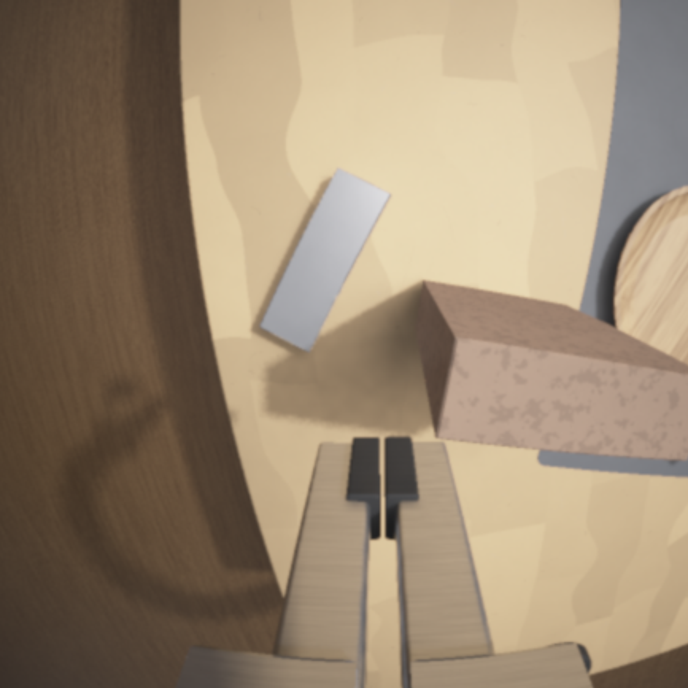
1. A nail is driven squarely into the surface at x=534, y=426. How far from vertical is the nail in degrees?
0 degrees
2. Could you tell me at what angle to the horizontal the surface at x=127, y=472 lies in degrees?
0 degrees
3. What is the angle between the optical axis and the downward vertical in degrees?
16 degrees
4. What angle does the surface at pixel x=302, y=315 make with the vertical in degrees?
90 degrees
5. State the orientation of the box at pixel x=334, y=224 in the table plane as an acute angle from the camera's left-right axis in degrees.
63 degrees
